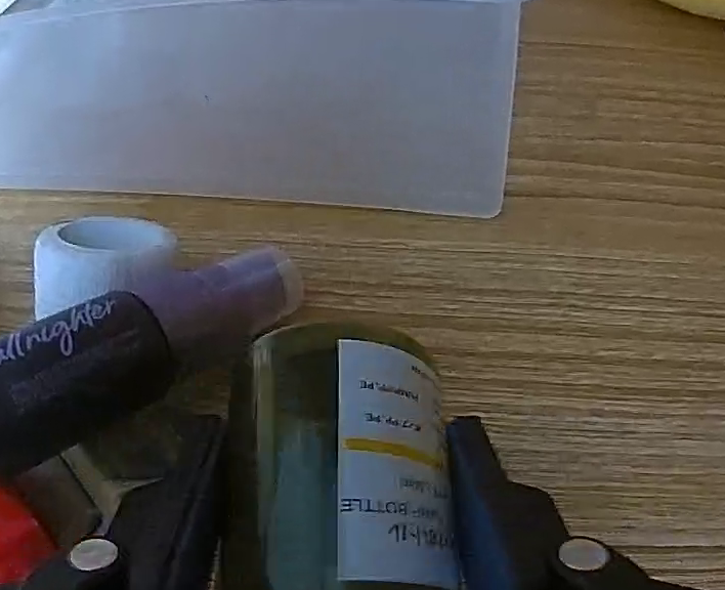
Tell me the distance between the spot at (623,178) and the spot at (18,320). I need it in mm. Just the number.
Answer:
195
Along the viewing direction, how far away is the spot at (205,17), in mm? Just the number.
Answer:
141
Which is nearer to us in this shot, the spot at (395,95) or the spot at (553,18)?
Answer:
spot at (395,95)
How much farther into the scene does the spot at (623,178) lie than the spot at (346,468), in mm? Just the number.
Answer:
92
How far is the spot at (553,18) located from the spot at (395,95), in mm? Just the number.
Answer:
153
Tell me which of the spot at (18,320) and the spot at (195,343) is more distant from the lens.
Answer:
spot at (18,320)
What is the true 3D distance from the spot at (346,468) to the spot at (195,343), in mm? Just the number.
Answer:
51
